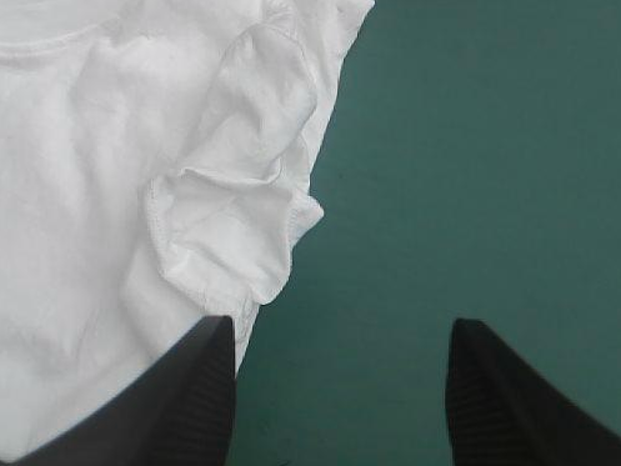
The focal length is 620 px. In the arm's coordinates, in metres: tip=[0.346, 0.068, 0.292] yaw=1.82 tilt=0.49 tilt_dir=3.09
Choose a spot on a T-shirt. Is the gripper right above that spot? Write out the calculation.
T-shirt: pixel (50, 179)
Spot straight below the gripper: (274, 301)
Offset right in the image ≈ -0.113 m
Offset up in the image ≈ 0.059 m
Image right, in the arm's axes = (cos(yaw), sin(yaw)) = (cos(1.82), sin(1.82)) = (-0.247, 0.969)
Image up, in the arm's axes = (-sin(yaw), cos(yaw)) = (-0.969, -0.247)
Move = offset right × image right + offset up × image up = -0.113 × (-0.247, 0.969) + 0.059 × (-0.969, -0.247) = (-0.029, -0.124) m
New position = tip + move = (0.346, 0.068) + (-0.029, -0.124) = (0.317, -0.056) m
Distance to move = √((-0.029)² + (-0.124)²) = 0.127 m
Lined up (within 0.02 m)? 0.127 ≥ 0.02, so no
